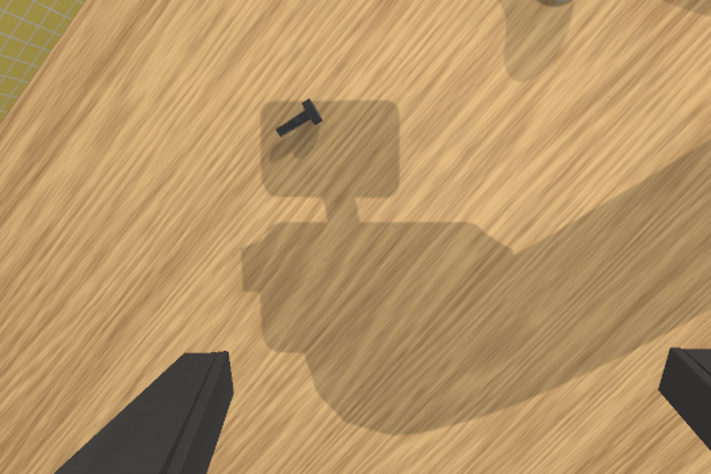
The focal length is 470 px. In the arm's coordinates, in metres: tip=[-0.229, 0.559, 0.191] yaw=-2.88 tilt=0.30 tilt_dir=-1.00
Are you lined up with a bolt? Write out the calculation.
Bolt: pixel (301, 118)
Spot straight below the gripper: (416, 247)
Error right in the picture ≈ -0.064 m
Error up in the picture ≈ 0.074 m
Picture right, in the arm's axes = (cos(yaw), sin(yaw)) = (cos(-2.88), sin(-2.88)) = (-0.966, -0.259)
Picture up, in the arm's axes = (-sin(yaw), cos(yaw)) = (0.259, -0.966)
Move = error right × picture right + error up × picture up = -0.064 × (-0.966, -0.259) + 0.074 × (0.259, -0.966) = (0.081, -0.055) m
New position = tip + move = (-0.229, 0.559) + (0.081, -0.055) = (-0.148, 0.504) m
Length of the move = √(0.081² + (-0.055)²) = 0.098 m
Lined up (within 0.02 m)? 0.098 ≥ 0.02, so no
